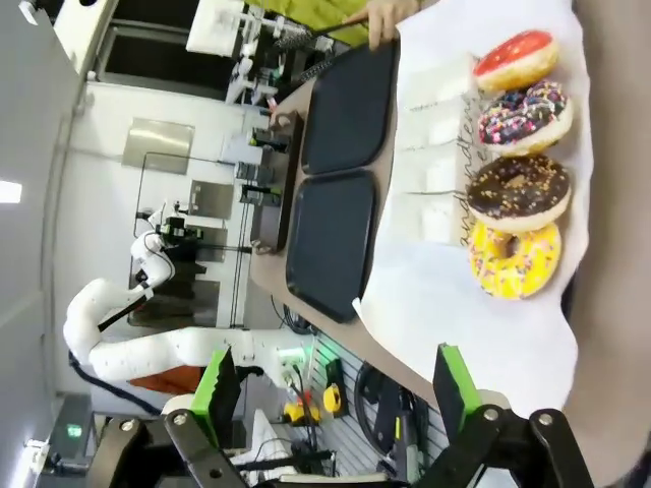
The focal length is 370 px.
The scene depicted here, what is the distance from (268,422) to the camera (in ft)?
3.669

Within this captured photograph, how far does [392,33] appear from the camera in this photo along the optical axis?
512mm

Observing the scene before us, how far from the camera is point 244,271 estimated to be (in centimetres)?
393.6

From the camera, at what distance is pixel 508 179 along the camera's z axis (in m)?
0.285

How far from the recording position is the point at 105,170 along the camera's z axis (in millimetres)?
3206

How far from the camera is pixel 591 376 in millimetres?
237

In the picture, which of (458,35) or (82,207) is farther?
(82,207)

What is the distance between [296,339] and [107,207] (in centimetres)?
311.2

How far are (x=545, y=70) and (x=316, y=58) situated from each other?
10.598 ft

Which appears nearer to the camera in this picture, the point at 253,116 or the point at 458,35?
the point at 458,35

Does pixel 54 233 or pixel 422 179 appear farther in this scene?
pixel 54 233

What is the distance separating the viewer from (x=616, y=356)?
21.9cm

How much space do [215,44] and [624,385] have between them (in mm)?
3262

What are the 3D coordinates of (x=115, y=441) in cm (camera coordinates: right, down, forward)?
(-6.3, 5.7, 8.7)

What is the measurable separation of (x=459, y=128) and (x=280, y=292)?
679 mm

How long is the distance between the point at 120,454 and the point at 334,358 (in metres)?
0.893

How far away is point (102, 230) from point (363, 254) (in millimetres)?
3562

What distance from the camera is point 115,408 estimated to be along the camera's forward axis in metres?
3.119

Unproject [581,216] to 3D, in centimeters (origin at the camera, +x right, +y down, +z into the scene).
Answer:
(20.7, -2.9, 24.8)

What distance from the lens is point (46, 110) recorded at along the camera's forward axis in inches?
91.70

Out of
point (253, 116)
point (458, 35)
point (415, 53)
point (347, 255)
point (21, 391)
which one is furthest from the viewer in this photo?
point (253, 116)

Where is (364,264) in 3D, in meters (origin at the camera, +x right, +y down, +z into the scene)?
(0.061, 0.022, 0.582)

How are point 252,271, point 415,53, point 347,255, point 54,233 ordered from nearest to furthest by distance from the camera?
point 415,53 < point 347,255 < point 252,271 < point 54,233
